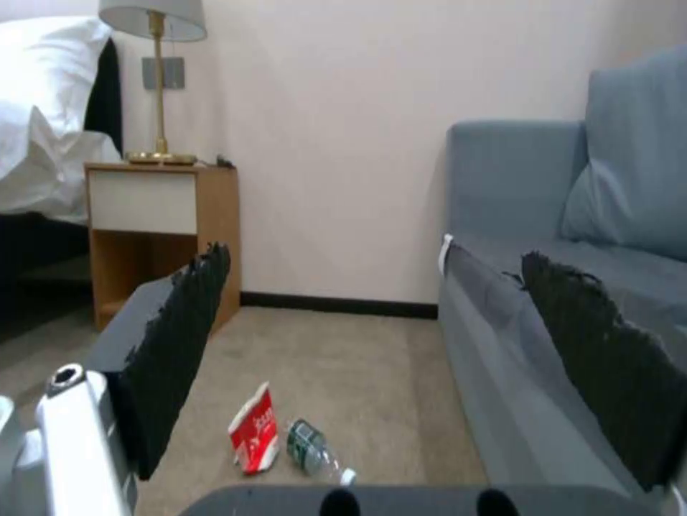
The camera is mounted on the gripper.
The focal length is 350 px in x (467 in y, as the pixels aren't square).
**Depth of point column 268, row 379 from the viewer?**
Approximately 39.1 inches.

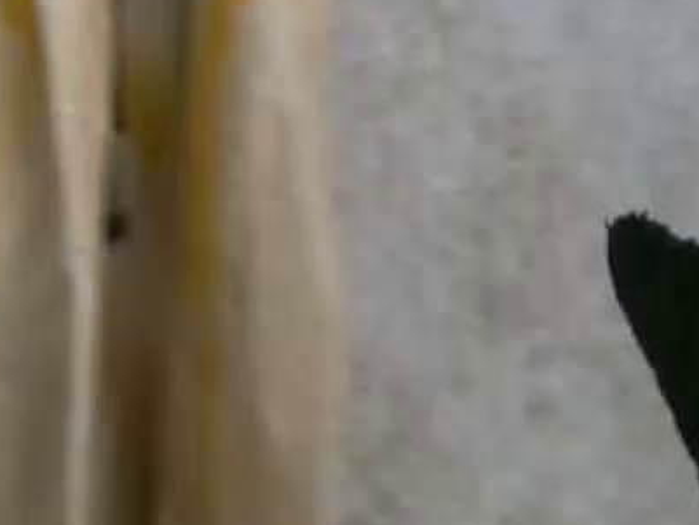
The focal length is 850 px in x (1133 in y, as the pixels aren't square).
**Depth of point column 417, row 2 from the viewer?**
Approximately 9.5 inches.

